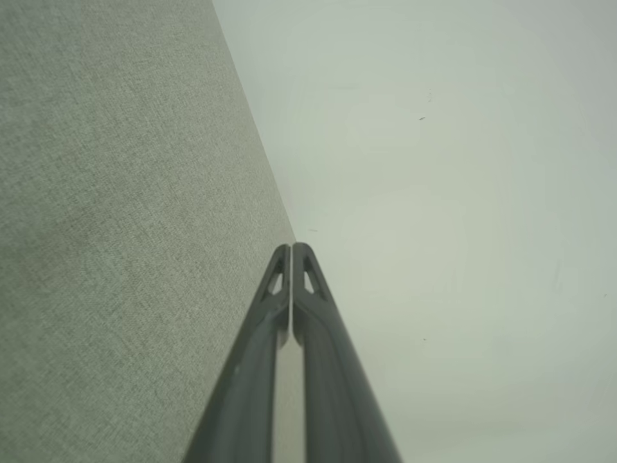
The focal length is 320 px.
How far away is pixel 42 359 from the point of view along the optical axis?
119 millimetres

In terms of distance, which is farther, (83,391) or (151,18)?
(151,18)

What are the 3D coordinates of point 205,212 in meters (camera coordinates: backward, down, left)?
(-0.256, -0.016, 0.086)

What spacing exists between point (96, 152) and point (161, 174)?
0.051 metres

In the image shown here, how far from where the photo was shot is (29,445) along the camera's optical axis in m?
0.109

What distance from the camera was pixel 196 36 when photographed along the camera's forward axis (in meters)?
0.319

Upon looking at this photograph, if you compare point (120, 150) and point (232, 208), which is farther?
point (232, 208)

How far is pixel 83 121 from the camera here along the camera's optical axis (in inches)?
6.16

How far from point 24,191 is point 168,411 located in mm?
142

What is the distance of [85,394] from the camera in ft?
0.436

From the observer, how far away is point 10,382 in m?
0.107

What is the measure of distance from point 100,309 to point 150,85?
6.57 inches

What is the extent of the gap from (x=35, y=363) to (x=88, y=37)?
17.8 centimetres

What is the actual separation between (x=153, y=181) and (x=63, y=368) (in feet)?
0.396

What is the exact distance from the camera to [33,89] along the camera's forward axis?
0.440 feet

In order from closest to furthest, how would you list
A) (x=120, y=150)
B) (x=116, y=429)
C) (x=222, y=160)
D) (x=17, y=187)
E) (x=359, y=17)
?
(x=17, y=187)
(x=116, y=429)
(x=120, y=150)
(x=222, y=160)
(x=359, y=17)

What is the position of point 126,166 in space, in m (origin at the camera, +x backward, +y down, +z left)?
(-0.179, -0.039, 0.109)

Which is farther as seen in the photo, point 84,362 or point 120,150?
point 120,150

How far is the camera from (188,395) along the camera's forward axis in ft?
0.630

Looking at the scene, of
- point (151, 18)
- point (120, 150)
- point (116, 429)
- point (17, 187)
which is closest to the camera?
point (17, 187)

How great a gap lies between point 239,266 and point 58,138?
0.176m

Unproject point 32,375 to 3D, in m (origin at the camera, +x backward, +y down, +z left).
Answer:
(-0.115, 0.060, 0.115)

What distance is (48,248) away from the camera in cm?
12.8
